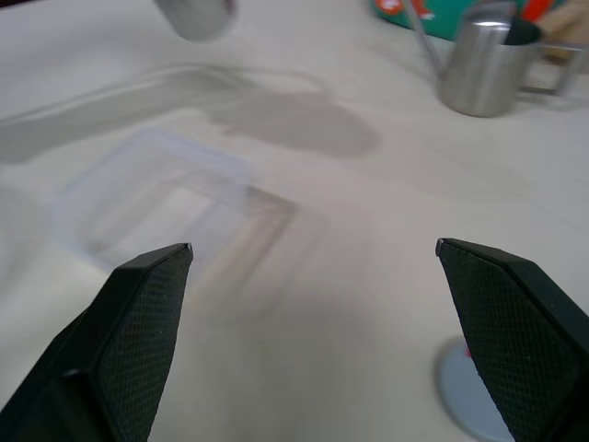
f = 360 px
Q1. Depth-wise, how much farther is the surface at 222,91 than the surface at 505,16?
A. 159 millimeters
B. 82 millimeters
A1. B

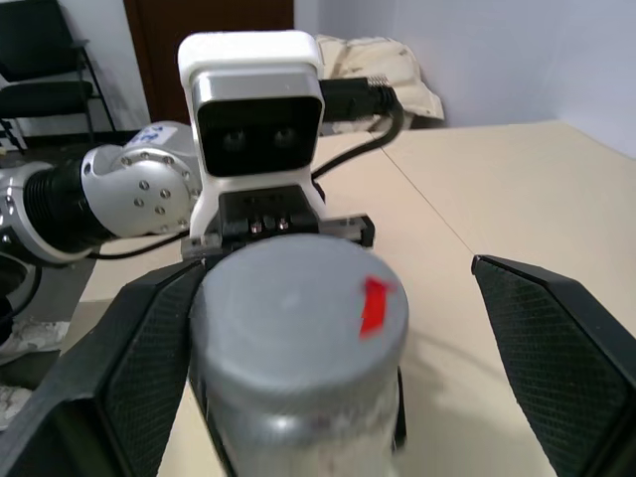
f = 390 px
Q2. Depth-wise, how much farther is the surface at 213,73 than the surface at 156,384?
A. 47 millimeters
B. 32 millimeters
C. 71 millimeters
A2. A

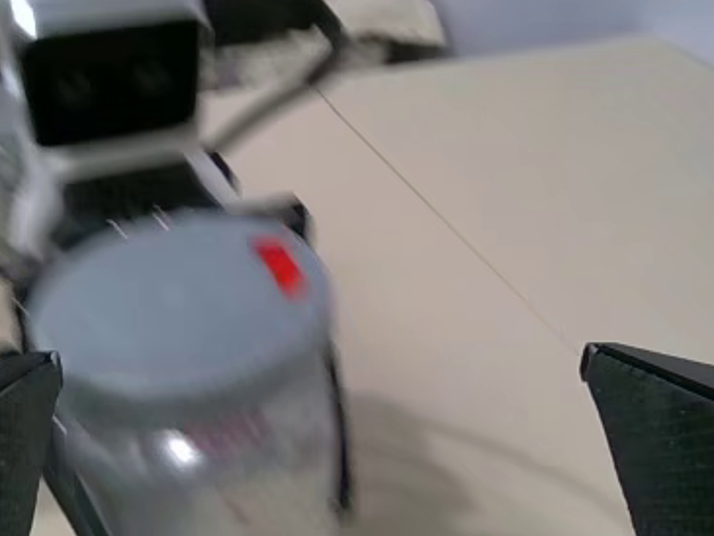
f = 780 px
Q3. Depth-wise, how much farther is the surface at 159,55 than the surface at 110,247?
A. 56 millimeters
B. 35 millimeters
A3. B

